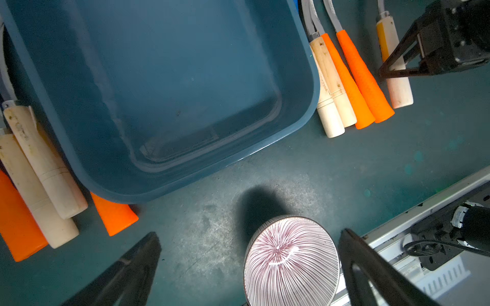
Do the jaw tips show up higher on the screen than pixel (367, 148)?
no
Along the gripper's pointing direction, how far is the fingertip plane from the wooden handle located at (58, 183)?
9.0 centimetres
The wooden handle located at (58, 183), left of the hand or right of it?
left
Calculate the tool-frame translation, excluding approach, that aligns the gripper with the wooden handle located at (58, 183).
left 20.2 centimetres / down 2.8 centimetres
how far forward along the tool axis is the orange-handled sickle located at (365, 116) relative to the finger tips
18.3 centimetres
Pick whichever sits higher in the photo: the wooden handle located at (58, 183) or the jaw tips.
the wooden handle located at (58, 183)
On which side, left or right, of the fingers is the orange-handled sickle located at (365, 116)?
right
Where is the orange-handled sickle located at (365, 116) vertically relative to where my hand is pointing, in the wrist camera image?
up 1.5 centimetres
